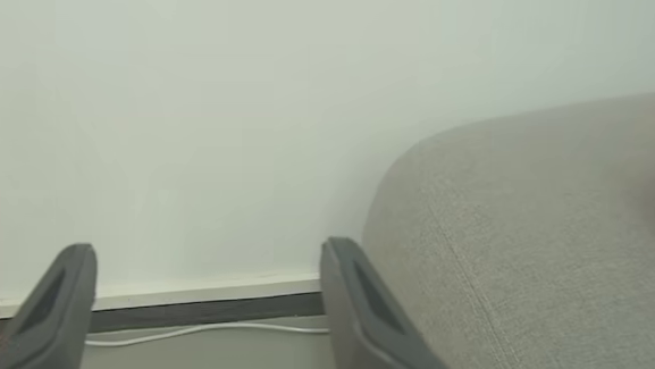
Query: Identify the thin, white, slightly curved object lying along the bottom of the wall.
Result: It looks like a white cable.
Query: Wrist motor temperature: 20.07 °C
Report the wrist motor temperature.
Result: 20.07 °C
Query: Does the spot at pixel (588, 136) fall at a range of less than 30 centimeters from the camera?
Result: no
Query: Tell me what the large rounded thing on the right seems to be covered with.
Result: Woven fabric
Query: From the camera, how far is the seat located at (587, 300)? Measure in centimetres. Digits only.
Result: 32.0
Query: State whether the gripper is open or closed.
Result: The gripper is open.
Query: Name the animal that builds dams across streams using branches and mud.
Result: The beaver
